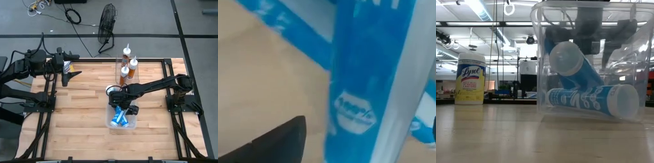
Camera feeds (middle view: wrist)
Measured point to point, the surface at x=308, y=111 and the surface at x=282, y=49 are 6.6 cm apart.
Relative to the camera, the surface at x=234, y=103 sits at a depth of 21.9 cm.
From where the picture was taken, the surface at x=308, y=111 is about 20.5 cm away.
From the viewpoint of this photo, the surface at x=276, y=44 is 17.0 cm away.
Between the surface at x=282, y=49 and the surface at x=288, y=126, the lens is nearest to the surface at x=288, y=126.
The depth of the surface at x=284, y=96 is 20.0 cm.
